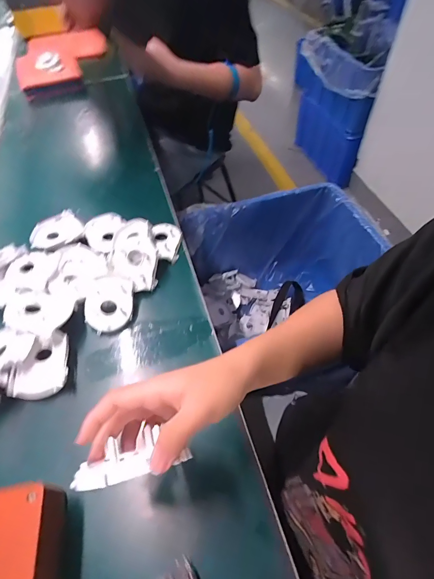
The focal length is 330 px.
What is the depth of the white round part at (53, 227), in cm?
56.6
